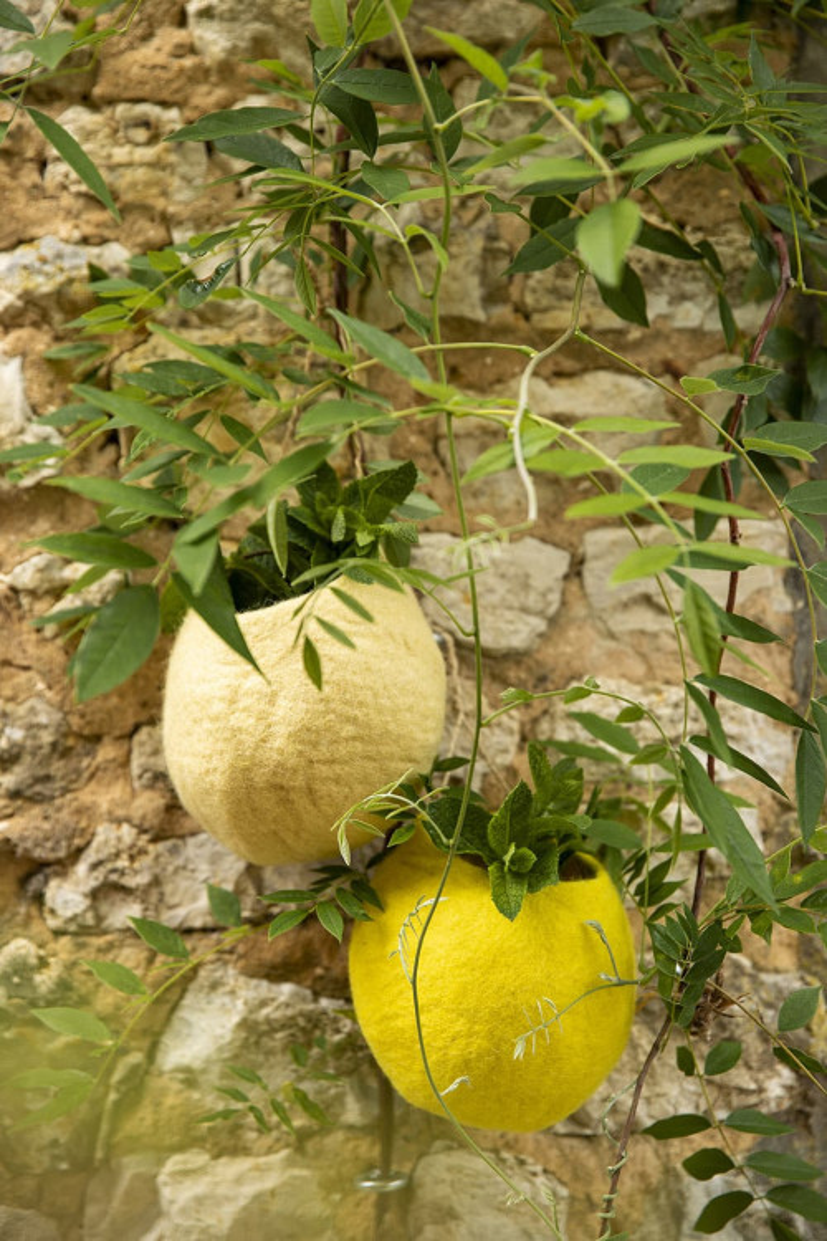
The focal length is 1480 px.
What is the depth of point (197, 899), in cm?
102.3
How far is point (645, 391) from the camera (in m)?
1.089
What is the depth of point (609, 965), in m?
0.870
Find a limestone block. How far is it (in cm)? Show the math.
Position in the image: (141, 881)
Endpoints: (43, 896), (245, 869)
Size in the image = √((245 − 43)² + (896 − 869)²) = 204 px
True size ≈ 14.0 cm
Distance from the camera = focal length × true size ÷ size in the image = 1480 × 14.0 ÷ 204 = 101.6 cm
